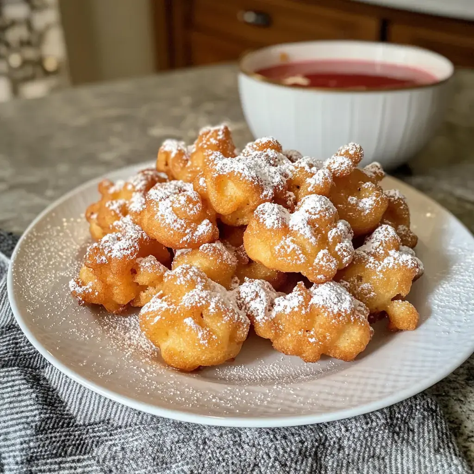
the white bowl at <345, 109> span - 143 millimeters.
the white bowl at <345, 109> distance from viewpoint - 578 millimeters.
the bowl rim at <340, 90> length estimate - 149 millimeters.
length of the fried dough ball at <308, 319> - 69 millimeters.
depth of the fried dough ball at <308, 319> - 428 millimeters.
